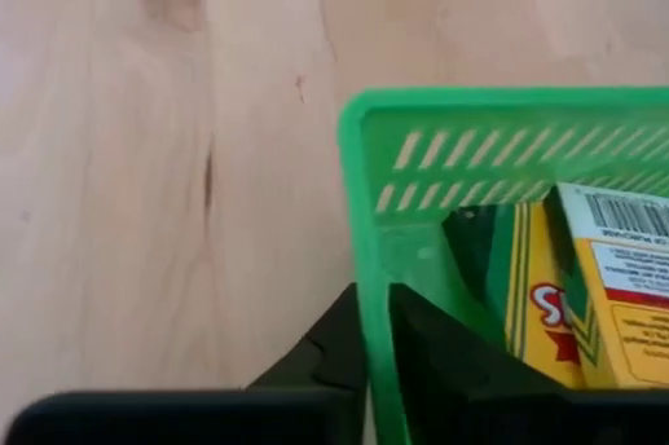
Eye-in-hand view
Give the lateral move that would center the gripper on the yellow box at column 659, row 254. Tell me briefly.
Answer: It's 7.7 cm right.
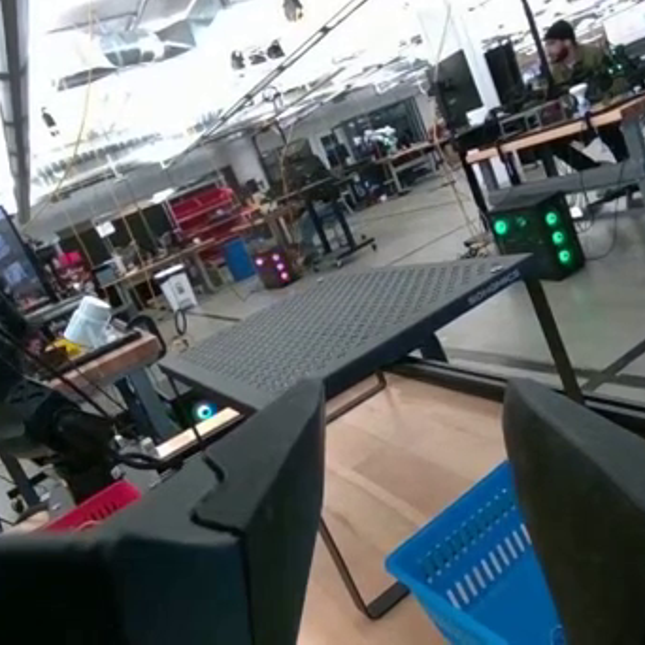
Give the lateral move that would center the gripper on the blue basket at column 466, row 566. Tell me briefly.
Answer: It's 4.8 cm right.
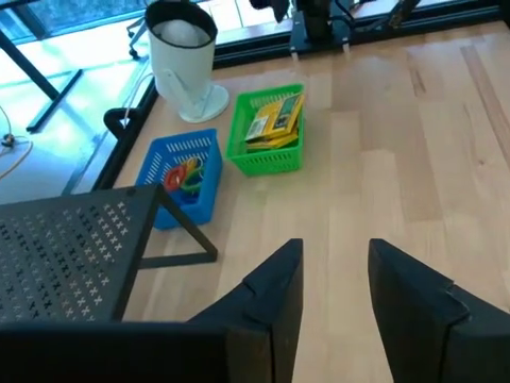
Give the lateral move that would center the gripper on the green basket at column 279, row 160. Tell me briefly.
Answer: It's 4.5 cm left.
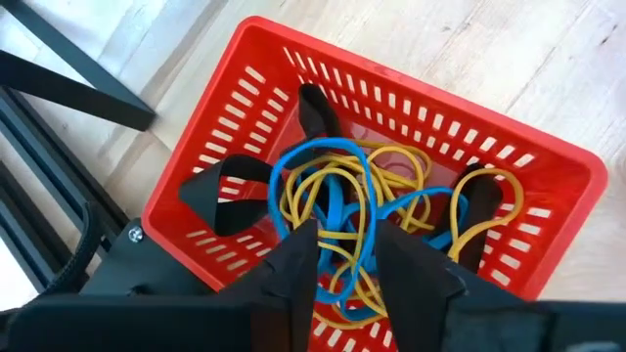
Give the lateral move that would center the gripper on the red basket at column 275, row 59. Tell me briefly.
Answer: It's 3.1 cm left.
